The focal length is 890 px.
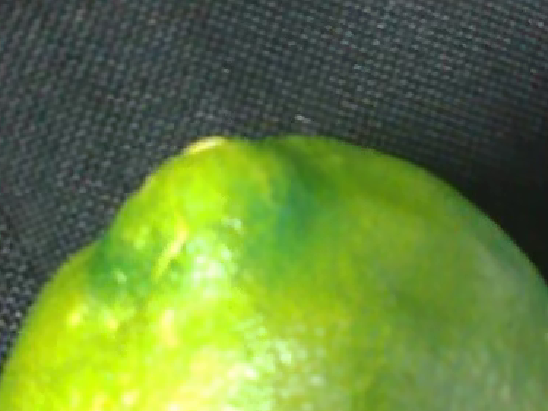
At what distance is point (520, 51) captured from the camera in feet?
0.551

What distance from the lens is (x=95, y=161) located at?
0.484 ft

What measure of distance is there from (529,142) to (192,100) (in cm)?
6.4

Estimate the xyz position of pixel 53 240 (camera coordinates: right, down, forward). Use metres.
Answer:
(-0.036, 0.006, 0.145)

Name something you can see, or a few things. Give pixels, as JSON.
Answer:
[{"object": "fruit", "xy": [306, 360]}]

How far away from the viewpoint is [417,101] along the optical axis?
0.162 m

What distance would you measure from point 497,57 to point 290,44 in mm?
40

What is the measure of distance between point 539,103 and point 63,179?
0.291 feet

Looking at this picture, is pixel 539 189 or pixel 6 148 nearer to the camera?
pixel 6 148

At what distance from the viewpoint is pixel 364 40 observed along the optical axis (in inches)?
6.35

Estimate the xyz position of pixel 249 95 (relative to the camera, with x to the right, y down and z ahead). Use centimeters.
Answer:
(-0.4, -1.9, 15.5)

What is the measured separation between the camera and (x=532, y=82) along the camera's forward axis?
0.551 feet

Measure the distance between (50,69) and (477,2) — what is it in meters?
0.080

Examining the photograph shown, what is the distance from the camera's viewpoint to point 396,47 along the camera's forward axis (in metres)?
0.162

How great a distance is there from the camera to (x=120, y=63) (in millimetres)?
150

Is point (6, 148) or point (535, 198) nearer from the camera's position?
point (6, 148)

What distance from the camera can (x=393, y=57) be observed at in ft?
0.532
